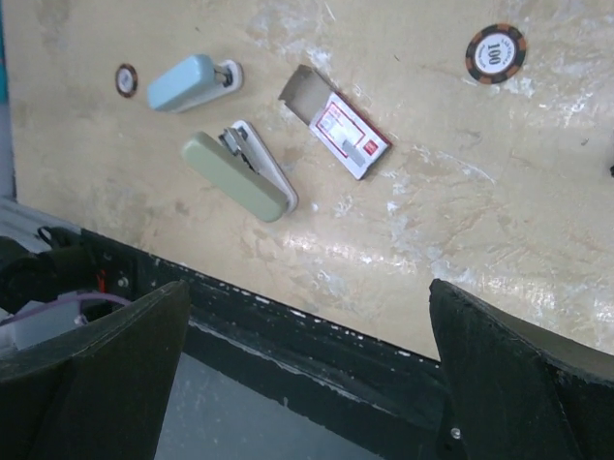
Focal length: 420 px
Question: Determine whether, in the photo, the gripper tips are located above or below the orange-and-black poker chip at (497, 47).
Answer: Below.

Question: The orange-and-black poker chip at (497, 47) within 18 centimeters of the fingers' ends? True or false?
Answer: False.

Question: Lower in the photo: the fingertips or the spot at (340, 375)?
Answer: The spot at (340, 375).

